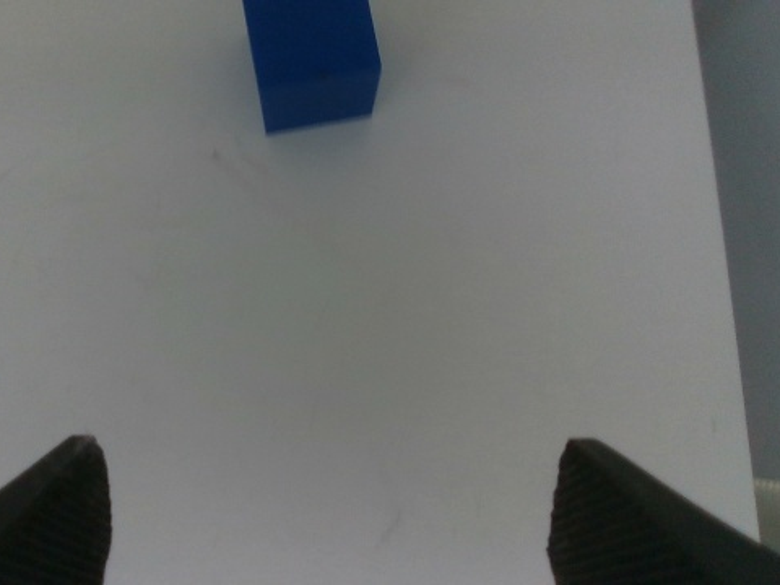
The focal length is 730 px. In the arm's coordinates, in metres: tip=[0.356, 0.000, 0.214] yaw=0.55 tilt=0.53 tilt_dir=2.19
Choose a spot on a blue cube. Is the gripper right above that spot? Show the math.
Blue cube: pixel (314, 41)
Where the gripper would land: (329, 442)
Gap right in the picture: about -0.006 m
Gap up in the picture: about 0.164 m
Picture right, in the arm's axes = (cos(yaw), sin(yaw)) = (cos(0.55), sin(0.55)) = (0.853, 0.523)
Picture up, in the arm's axes = (-sin(yaw), cos(yaw)) = (-0.523, 0.853)
Move = gap right * picture right + gap up * picture up = -0.006 * (0.853, 0.523) + 0.164 * (-0.523, 0.853) = (-0.091, 0.137) m
Goal = tip + move = (0.356, 0.000) + (-0.091, 0.137) = (0.265, 0.137) m
Length of the move = sqrt((-0.091)^2 + 0.137^2) = 0.164 m
Lined up (within 0.02 m)? 0.164 >= 0.02, so no
